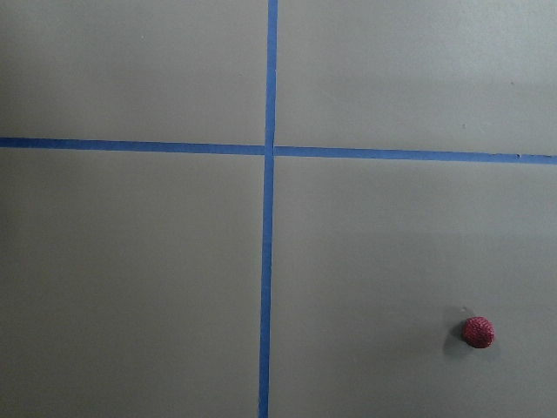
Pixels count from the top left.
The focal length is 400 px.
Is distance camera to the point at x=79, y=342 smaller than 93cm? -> Yes
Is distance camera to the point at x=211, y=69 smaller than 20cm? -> No
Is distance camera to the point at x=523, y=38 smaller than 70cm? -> Yes
